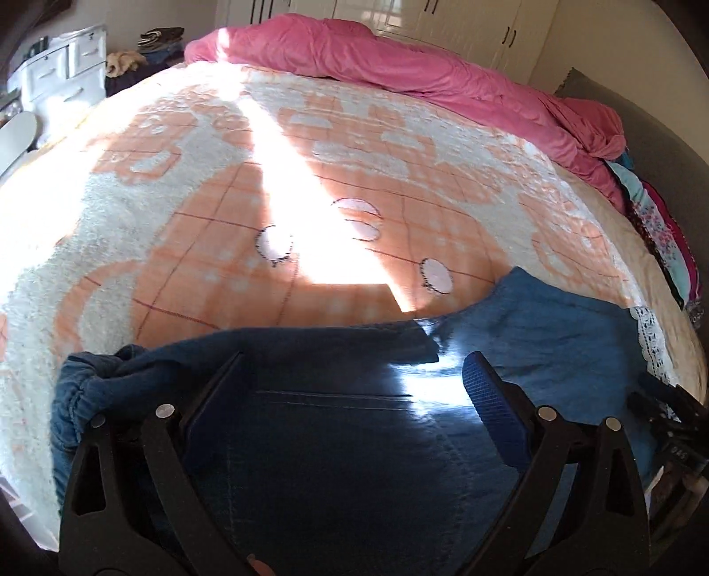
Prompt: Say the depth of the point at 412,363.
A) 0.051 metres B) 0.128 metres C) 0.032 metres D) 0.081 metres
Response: B

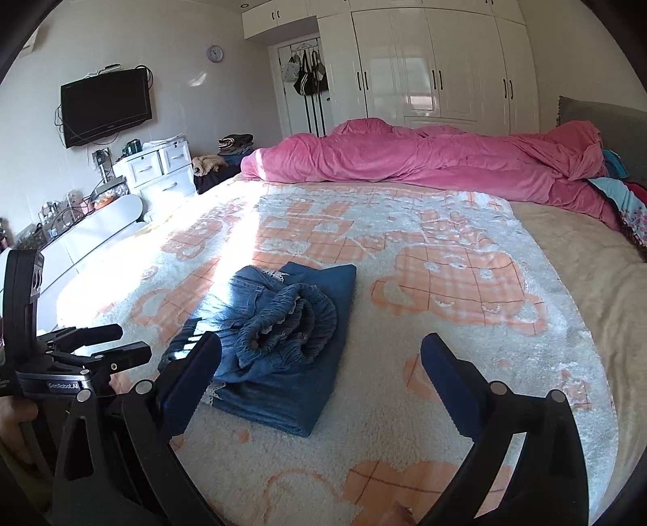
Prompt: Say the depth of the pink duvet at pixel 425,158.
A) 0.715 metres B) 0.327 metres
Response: A

